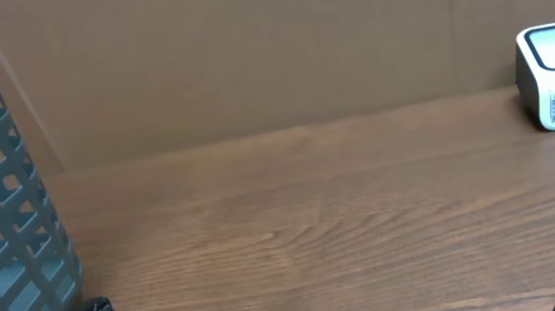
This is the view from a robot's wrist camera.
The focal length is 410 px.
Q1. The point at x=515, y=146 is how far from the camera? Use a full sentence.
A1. The estimated depth of the point at x=515, y=146 from the camera is 423 mm.

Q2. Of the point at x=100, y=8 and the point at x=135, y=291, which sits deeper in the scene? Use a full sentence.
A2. Of the point at x=100, y=8 and the point at x=135, y=291, the more remote from the camera is the point at x=100, y=8.

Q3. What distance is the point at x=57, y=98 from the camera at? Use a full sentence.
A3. The camera sees the point at x=57, y=98 at a depth of 661 mm.

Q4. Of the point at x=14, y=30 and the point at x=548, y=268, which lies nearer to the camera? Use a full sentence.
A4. From the camera's viewpoint, the closer of the point at x=14, y=30 and the point at x=548, y=268 is the point at x=548, y=268.

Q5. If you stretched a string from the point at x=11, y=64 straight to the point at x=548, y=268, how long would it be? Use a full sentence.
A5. The 3D distance between the point at x=11, y=64 and the point at x=548, y=268 comes to 720 mm.

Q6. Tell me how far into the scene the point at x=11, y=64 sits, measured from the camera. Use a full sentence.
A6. From the viewpoint of this photo, the point at x=11, y=64 is 646 mm away.

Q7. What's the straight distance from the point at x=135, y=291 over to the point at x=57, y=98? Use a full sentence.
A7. distance from the point at x=135, y=291 to the point at x=57, y=98 is roughly 399 mm

